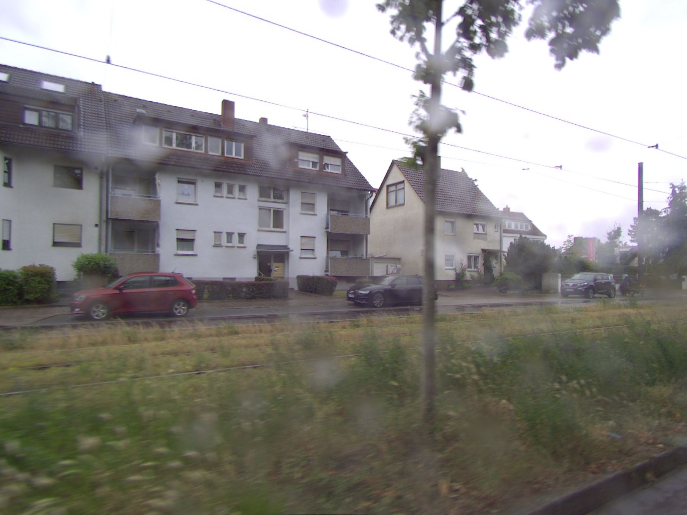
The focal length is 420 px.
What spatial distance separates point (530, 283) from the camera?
31791 millimetres

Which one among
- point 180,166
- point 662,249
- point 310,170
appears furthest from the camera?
point 662,249

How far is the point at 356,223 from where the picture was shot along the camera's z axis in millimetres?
28770

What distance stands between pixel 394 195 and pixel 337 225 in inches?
424

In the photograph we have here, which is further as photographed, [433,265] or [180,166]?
[433,265]

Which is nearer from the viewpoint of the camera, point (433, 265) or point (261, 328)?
point (261, 328)

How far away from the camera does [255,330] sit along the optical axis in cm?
974

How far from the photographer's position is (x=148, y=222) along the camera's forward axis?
76.6 feet

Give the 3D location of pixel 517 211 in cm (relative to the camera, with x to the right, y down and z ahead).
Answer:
(3096, -794, 7686)

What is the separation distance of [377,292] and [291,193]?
1076 cm

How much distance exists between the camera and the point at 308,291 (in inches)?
925

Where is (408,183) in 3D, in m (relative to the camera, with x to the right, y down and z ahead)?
(5.35, -5.97, 35.53)

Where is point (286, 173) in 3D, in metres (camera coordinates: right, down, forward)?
(-3.56, -4.98, 26.11)

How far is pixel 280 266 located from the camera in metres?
26.8

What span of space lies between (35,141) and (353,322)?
677 inches

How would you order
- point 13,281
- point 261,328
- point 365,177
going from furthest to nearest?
point 365,177 > point 13,281 > point 261,328

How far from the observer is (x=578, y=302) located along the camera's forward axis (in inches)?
718

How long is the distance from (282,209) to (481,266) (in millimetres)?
17160

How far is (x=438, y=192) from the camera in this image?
35.8 meters

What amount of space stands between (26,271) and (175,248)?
26.5 feet

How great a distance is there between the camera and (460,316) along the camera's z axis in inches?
525

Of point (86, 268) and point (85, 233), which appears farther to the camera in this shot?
point (85, 233)

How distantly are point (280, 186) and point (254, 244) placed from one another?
4262 millimetres
